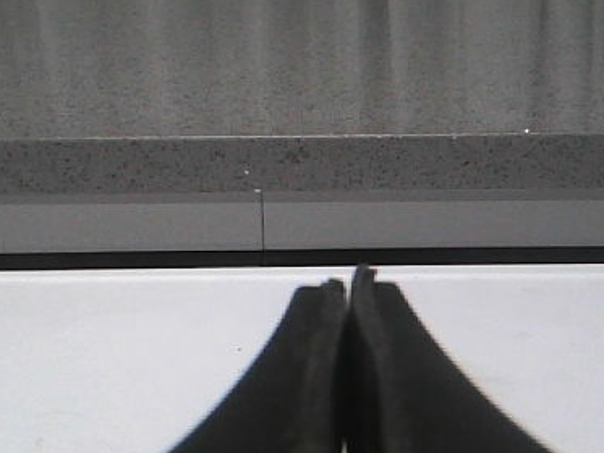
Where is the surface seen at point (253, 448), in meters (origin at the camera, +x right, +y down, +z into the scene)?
(-0.004, 0.020, 0.076)

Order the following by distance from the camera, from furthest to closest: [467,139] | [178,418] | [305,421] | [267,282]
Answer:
[267,282], [467,139], [178,418], [305,421]

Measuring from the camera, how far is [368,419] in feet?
0.310

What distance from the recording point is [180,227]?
1.815ft

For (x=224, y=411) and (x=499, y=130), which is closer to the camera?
(x=224, y=411)

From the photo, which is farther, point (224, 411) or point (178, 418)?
point (178, 418)

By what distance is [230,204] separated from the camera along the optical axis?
1.775ft

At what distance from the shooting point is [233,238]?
0.556 metres

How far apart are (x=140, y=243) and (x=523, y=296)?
26.1cm

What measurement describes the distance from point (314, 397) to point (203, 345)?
15.43 inches

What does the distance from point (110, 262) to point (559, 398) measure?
313 mm

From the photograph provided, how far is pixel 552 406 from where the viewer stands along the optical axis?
1.344ft

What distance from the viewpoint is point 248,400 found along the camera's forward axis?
8.6 centimetres

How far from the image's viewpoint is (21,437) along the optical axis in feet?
1.340

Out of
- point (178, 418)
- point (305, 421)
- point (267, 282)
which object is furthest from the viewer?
point (267, 282)

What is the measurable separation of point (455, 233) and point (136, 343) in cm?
22.1

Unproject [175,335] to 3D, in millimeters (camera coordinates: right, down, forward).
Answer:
(-74, 64, 483)

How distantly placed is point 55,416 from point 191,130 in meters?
0.196

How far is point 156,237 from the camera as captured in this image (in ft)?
1.830

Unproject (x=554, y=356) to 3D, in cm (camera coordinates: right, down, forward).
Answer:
(14.1, 7.3, 44.7)

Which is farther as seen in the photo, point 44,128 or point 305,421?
point 44,128

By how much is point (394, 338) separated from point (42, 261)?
50.5 cm

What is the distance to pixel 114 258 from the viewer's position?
56.7 centimetres
